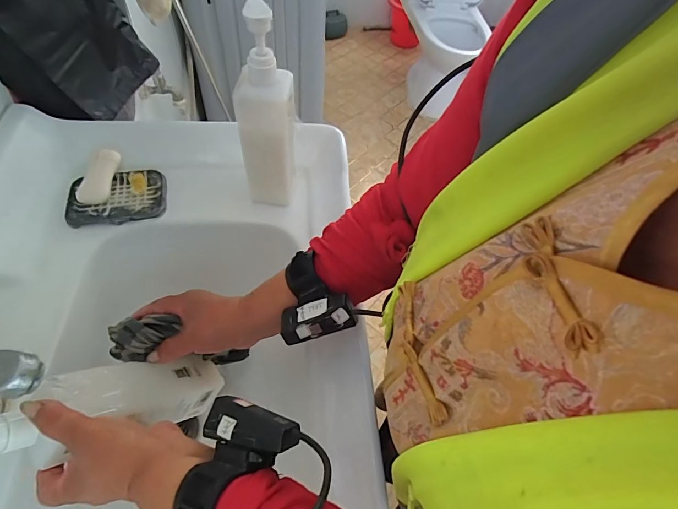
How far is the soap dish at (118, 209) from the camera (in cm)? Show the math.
Endpoints: (66, 202), (166, 194)
Real size: about 13.6 cm
Size in pixels = sqrt((166 - 66)^2 + (202 - 194)^2) = 100 px
Focal length: about 390 px
Distance from the camera = focal length * real size / size in pixels = 390 * 13.6 / 100 = 53.0 cm
